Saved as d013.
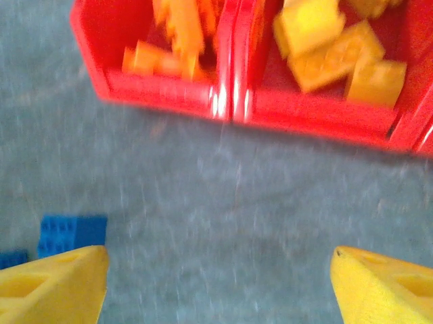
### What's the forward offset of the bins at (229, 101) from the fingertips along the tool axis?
0.118 metres

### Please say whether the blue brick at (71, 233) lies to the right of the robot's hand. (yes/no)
no

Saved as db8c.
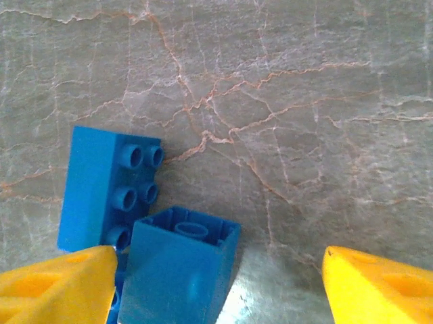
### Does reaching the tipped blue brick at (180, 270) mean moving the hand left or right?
left

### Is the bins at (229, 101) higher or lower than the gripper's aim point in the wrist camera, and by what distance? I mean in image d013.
0.028 metres up

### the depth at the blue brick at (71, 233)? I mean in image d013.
0.200 metres

